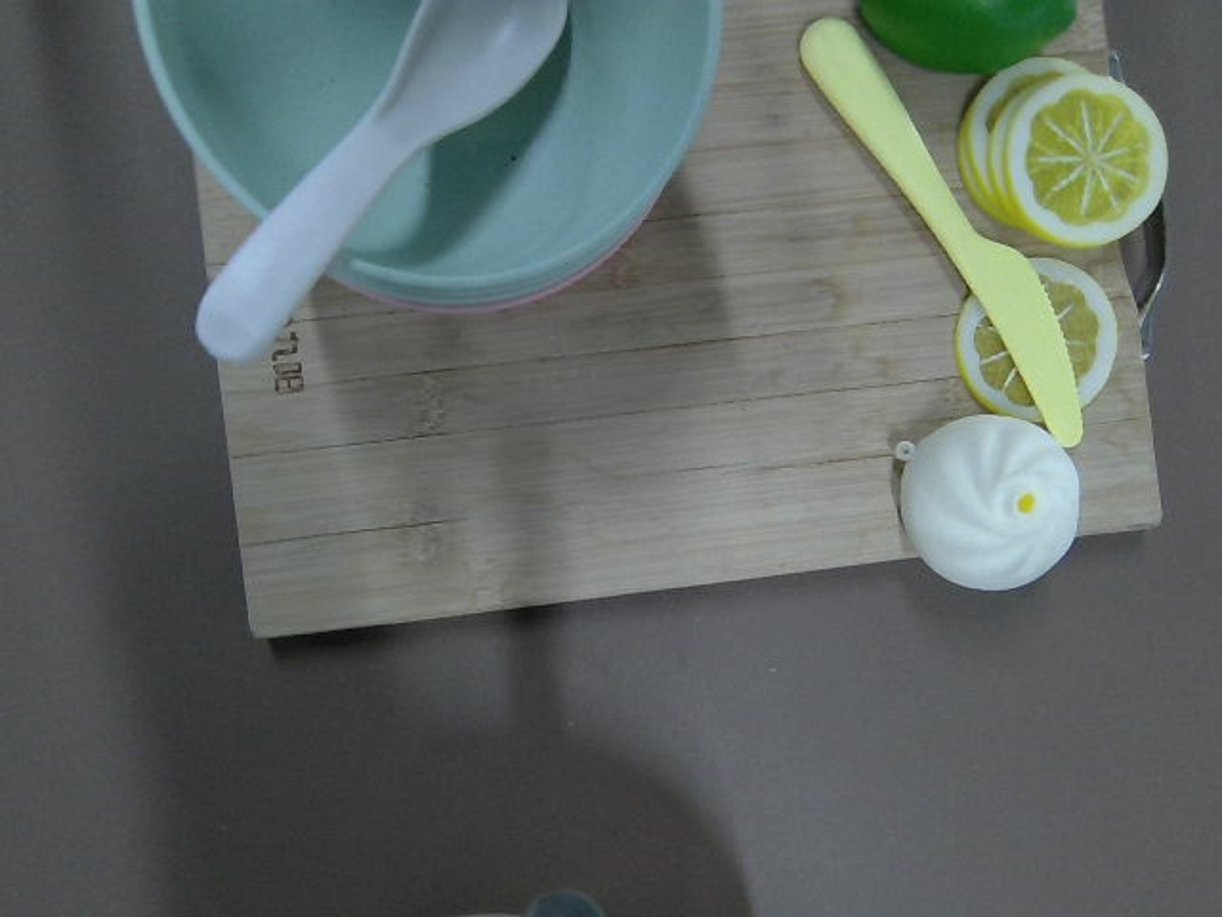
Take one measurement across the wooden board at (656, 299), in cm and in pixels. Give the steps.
Actual size ≈ 24.0 cm
Edge pixels: (285, 346), (948, 263)
Size in pixels = √((948 - 285)² + (346 - 263)²) = 668 px
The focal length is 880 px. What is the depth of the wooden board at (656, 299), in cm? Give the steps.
Depth = focal length · actual size / size in pixels = 880 · 24.0 / 668 = 31.6 cm
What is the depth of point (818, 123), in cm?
32.1
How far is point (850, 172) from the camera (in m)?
0.321
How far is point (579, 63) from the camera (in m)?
0.262
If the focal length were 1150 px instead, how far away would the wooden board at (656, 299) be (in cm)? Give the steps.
Depth = focal length · actual size / size in pixels = 1150 · 24.0 / 668 = 41.3 cm
